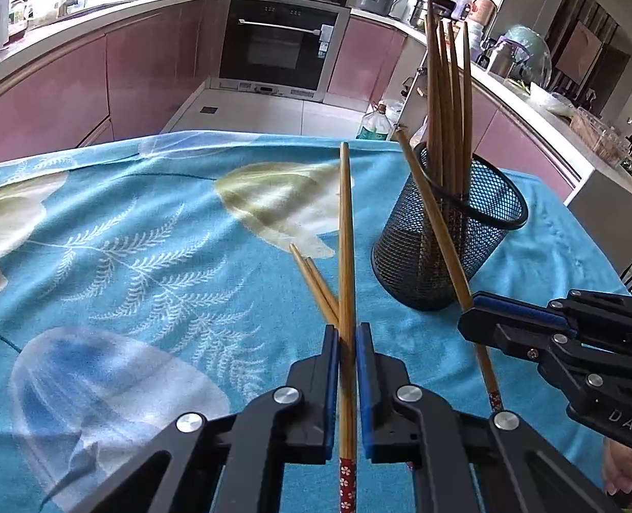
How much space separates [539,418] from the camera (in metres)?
0.174

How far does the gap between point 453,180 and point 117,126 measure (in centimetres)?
119.1

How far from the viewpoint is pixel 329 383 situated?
87mm

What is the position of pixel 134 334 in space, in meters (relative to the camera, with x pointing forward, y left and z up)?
(0.167, 0.113, -0.048)

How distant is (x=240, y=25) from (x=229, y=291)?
2.254 m

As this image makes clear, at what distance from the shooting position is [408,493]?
13.5cm

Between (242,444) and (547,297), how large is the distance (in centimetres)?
33.1

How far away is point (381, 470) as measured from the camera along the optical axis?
14.4cm

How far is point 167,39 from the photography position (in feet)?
3.599

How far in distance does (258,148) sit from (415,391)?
0.282 metres

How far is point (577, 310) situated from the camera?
4.63 inches

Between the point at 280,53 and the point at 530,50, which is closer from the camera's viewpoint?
the point at 530,50

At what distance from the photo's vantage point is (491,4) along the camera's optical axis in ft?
3.389

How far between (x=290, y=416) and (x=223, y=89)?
2489 millimetres

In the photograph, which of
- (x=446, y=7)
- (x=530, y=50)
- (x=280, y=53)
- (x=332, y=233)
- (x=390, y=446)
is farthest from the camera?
(x=280, y=53)

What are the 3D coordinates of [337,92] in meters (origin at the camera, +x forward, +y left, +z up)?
(2.149, -0.143, 1.236)

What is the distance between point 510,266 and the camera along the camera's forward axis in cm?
28.2

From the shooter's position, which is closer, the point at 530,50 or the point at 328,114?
the point at 530,50

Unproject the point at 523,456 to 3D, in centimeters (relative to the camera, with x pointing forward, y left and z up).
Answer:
(4.8, -4.5, -4.6)

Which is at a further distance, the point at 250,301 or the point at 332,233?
the point at 332,233

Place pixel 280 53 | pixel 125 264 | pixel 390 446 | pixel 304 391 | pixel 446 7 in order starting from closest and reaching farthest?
pixel 390 446 → pixel 304 391 → pixel 125 264 → pixel 446 7 → pixel 280 53

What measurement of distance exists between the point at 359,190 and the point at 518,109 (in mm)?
703

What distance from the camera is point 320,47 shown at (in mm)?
1862
